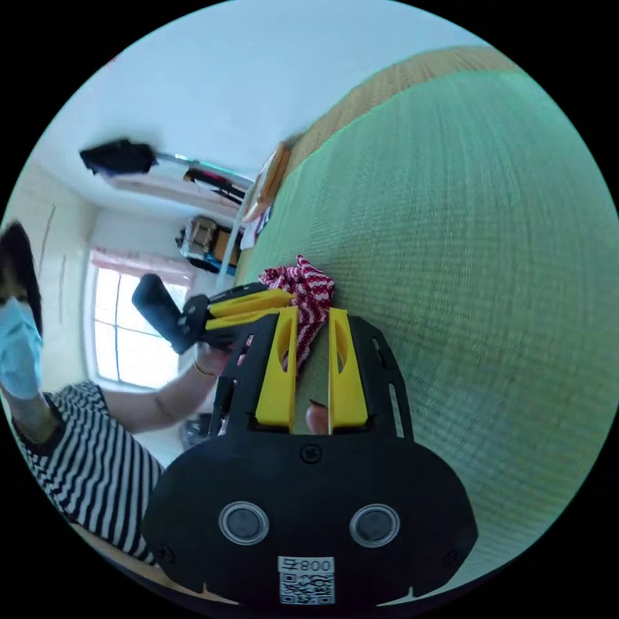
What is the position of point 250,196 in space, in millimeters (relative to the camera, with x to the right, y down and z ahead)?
(-448, -857, 1089)

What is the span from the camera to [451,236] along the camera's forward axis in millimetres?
138

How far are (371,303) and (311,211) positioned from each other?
30.8cm

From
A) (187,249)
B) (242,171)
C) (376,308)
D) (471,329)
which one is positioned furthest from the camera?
(187,249)

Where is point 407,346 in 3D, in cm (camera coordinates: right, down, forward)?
(9.4, 3.0, 16.3)

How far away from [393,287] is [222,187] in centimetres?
172.7

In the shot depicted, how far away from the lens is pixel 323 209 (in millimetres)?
351

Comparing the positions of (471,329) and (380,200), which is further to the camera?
(380,200)

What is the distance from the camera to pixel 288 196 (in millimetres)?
587

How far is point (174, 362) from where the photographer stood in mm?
3340

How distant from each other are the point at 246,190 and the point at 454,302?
5.798ft

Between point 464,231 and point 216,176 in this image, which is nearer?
point 464,231

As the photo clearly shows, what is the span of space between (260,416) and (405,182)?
29.3cm

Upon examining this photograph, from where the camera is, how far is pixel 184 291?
307.9cm

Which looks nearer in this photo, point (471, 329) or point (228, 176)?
point (471, 329)

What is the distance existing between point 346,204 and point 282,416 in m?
0.338

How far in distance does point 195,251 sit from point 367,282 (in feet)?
9.896

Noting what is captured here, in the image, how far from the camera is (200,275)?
311.6 centimetres

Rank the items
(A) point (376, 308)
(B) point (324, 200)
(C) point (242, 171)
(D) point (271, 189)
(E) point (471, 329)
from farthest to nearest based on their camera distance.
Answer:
(C) point (242, 171)
(D) point (271, 189)
(B) point (324, 200)
(A) point (376, 308)
(E) point (471, 329)

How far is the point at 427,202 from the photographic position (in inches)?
6.37

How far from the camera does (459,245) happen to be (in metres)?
0.132

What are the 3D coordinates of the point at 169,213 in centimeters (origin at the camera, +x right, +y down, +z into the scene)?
(-240.7, -171.3, 217.0)

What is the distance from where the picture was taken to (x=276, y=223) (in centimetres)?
64.0
